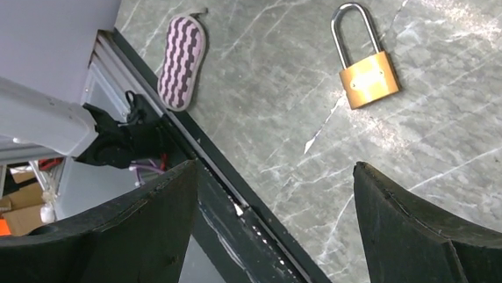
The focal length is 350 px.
(1) Is the right half of the image free of the brass padlock at (369, 79)?
Solution: no
(2) Using clock directions with 12 straight ahead, is the silver shackle at (336, 19) nearer 9 o'clock or 3 o'clock for someone in front of the camera facing it?
Solution: 9 o'clock
(3) After mirroring the image top-to-bottom, on which side of the gripper, right or left, would the silver shackle at (336, 19) sit?
Solution: right
